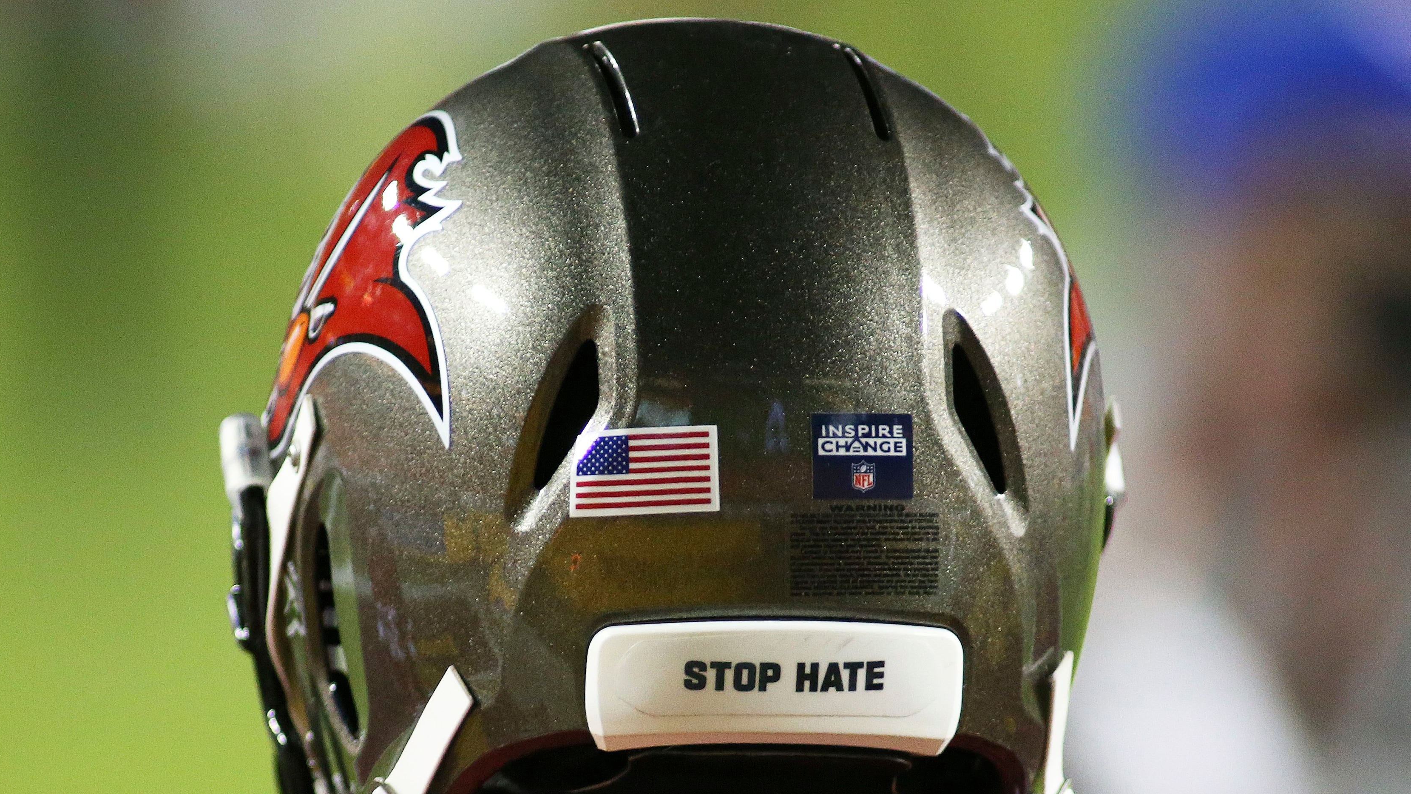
Q1. Checking: how far is the football helmet at x=673, y=470 from my camera right now?
(A) 0.778 metres
(B) 0.450 metres
A1. A

Q2. I want to know how far the spot at pixel x=682, y=367 is from the football helmet at x=673, y=470.
(A) 0.028 metres
(B) 0.014 metres
(C) 0.058 metres
(D) 0.007 metres
A2. A

Q3. How far does the spot at pixel x=977, y=211 lie from the point of view of this shot?
(A) 0.840 metres
(B) 0.326 metres
(C) 0.523 metres
A3. A

Q4. How far into the scene is the spot at pixel x=878, y=518, counting from the camera?
(A) 1.495 metres
(B) 2.843 metres
(C) 0.786 metres
(D) 5.406 metres
A4. C

Q5. If I'm looking through this camera, how far away is the spot at pixel x=682, y=367?
(A) 1.367 metres
(B) 0.782 metres
A5. B

